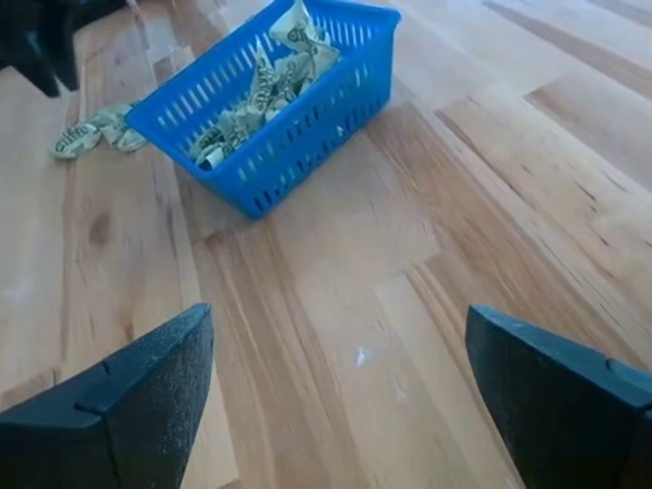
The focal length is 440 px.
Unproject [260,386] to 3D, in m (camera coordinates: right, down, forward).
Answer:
(-0.032, 0.068, 0.209)

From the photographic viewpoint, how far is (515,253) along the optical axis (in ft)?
0.70

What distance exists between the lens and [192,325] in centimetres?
9.2

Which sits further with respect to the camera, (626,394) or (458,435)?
(458,435)

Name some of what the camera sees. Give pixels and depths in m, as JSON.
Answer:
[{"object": "tray", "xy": [270, 129], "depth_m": 0.243}]

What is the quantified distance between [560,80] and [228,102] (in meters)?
0.22

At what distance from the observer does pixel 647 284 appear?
188mm

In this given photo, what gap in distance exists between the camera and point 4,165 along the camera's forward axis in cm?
42.7

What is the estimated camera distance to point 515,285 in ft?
0.67

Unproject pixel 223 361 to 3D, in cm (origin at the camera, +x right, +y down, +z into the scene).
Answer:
(-5.2, 6.0, 22.2)

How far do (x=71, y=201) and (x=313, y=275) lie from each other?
9.34 inches

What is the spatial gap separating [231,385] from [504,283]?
138 mm

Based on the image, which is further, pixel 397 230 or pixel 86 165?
pixel 86 165

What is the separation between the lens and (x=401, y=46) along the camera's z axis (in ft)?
1.14

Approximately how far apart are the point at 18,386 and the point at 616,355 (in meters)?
0.31

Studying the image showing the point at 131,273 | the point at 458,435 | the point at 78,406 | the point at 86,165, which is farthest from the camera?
the point at 86,165

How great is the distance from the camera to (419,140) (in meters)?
0.28

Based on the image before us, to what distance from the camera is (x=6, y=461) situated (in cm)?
4.0
